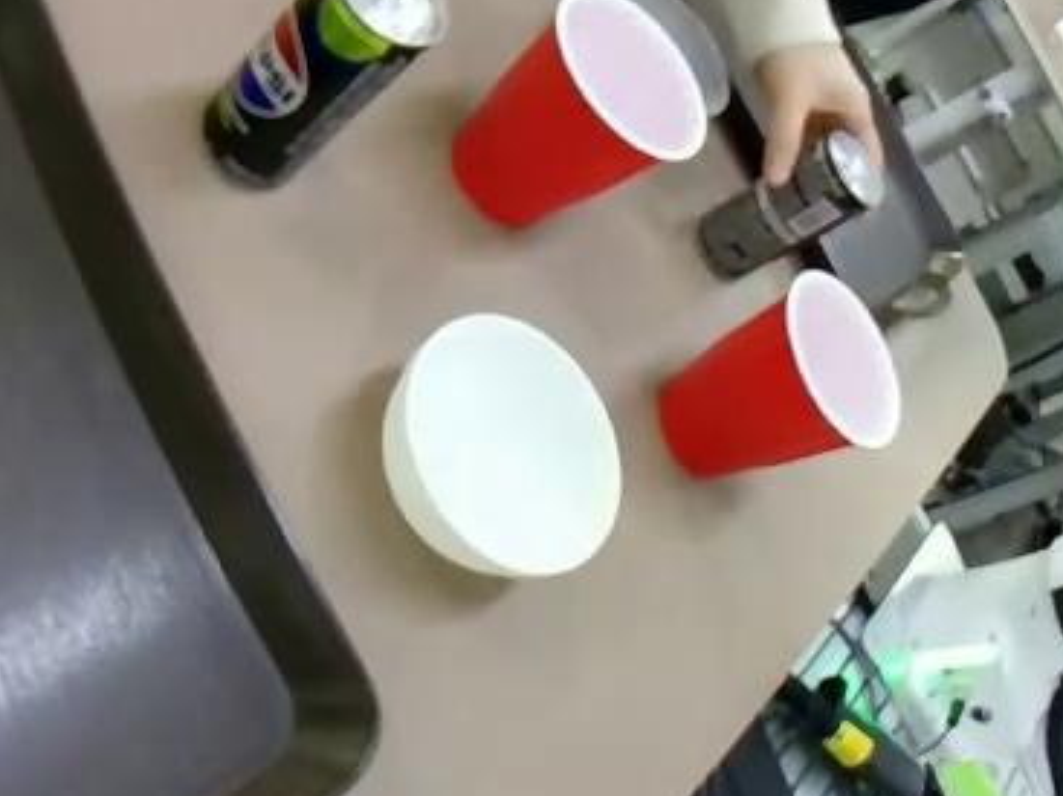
Straight-line distance, the red cup at (601, 99) to the black can at (375, 7): 17 cm.
The estimated width of the red cup at (601, 99) is 8 cm.
The true length of the red cup at (601, 99), not its pixel size, is 13 cm.
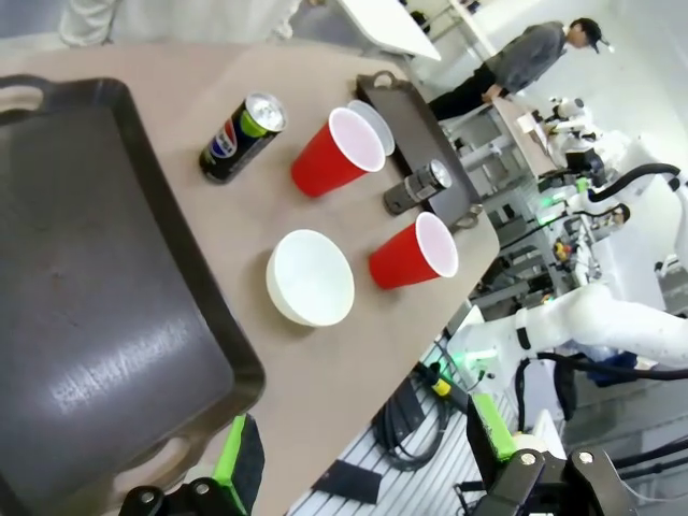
Straight-line distance, the black can at (259, 118) to the red cup at (421, 253): 28 cm.
